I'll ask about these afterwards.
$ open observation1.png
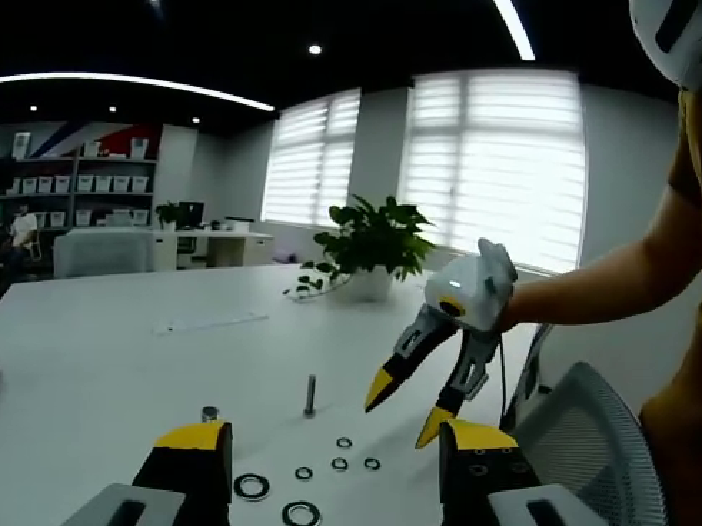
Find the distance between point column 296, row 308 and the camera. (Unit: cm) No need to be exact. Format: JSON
{"estimate_cm": 84}

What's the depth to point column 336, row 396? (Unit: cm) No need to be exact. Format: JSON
{"estimate_cm": 42}

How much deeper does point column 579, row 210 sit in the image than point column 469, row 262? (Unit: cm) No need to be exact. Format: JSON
{"estimate_cm": 153}

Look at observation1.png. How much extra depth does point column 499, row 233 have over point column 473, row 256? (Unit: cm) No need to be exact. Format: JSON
{"estimate_cm": 199}

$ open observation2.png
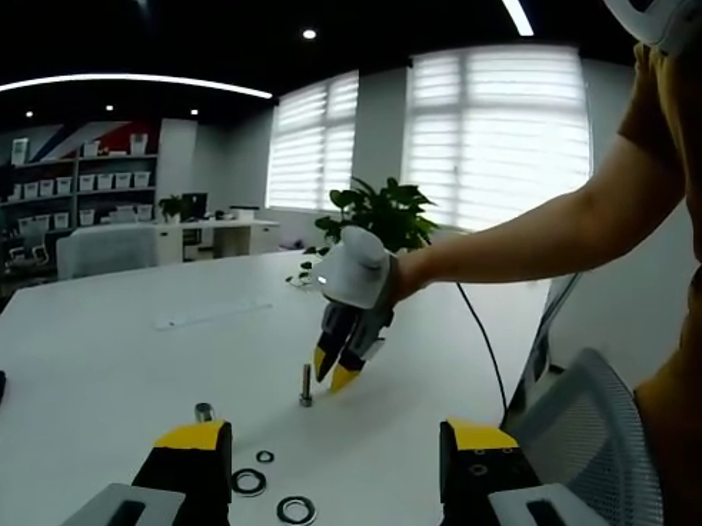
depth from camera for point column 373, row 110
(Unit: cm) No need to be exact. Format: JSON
{"estimate_cm": 299}

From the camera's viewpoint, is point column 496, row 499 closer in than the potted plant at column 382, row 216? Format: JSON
{"estimate": true}

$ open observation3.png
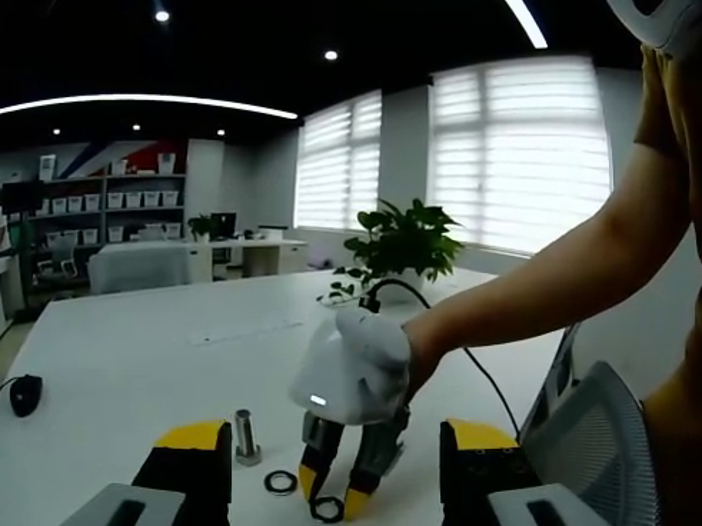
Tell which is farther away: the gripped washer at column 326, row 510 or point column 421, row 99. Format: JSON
{"estimate": "point column 421, row 99"}

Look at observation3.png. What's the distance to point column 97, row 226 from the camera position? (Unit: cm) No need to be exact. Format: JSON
{"estimate_cm": 331}

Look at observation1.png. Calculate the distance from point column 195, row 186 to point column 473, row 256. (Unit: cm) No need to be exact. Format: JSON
{"estimate_cm": 570}

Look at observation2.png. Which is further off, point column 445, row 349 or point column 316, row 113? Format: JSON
{"estimate": "point column 316, row 113"}

